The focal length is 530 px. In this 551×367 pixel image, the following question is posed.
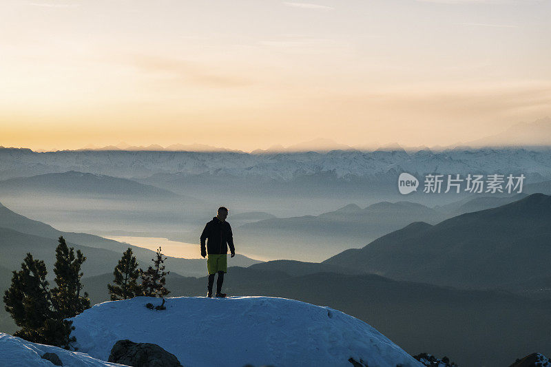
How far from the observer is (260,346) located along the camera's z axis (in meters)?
16.4

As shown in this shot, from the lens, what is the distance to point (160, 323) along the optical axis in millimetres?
17938

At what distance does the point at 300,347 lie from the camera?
1636 centimetres

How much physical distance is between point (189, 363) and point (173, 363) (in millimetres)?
1564

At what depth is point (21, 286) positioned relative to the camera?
29.5m

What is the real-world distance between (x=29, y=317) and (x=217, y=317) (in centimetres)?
1227

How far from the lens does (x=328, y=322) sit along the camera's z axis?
701 inches

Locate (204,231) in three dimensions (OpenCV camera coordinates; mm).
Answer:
(-2577, 1743, 19125)

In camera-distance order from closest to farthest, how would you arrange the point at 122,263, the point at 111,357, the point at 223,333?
the point at 111,357, the point at 223,333, the point at 122,263

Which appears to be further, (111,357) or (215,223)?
(215,223)

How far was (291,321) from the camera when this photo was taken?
17.6m

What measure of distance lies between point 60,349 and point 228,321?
731cm

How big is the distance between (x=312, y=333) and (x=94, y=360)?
7.61m

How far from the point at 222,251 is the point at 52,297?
11.7m

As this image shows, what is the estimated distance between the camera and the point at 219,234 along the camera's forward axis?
762 inches

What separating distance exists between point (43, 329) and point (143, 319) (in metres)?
3.43

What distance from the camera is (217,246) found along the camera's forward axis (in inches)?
764

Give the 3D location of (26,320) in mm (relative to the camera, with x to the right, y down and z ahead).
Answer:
(-12249, 6743, 26031)

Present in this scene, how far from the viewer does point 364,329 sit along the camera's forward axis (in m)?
18.6

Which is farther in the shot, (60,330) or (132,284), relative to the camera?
(132,284)

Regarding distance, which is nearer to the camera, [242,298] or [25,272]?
[242,298]

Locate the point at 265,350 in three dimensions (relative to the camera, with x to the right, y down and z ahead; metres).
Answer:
(-0.31, 5.14, 16.23)

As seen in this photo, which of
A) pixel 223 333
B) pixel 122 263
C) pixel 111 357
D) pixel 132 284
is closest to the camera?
pixel 111 357
